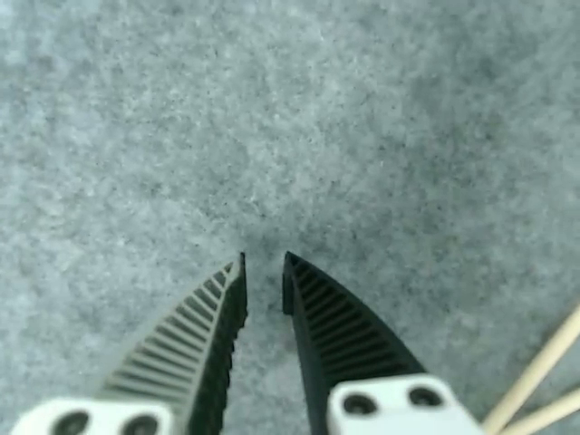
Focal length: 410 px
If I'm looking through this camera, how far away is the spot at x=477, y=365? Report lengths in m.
0.148 m
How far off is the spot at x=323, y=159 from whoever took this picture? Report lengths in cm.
12.7 cm
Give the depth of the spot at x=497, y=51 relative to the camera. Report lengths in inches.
4.9 in
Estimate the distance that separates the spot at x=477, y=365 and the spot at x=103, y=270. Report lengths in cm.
13.2 cm
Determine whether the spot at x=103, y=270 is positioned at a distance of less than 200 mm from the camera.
yes
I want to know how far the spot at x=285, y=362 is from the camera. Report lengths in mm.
140 mm
